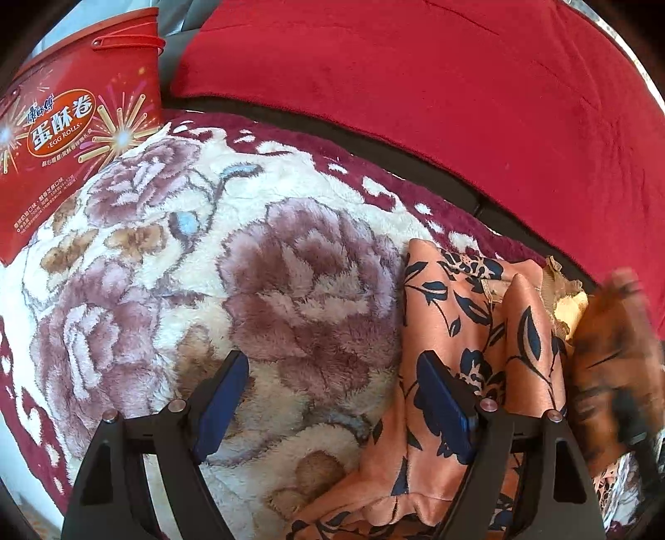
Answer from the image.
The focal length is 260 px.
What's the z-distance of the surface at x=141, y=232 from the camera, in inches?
approx. 6.4 in
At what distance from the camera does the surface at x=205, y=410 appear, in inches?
approx. 2.7 in
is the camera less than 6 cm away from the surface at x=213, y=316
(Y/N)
N
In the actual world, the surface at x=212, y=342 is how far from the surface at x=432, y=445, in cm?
approx. 14.2 cm
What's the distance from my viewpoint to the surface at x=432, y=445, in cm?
approx. 11.7 cm
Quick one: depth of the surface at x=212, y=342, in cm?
approx. 13.5 cm
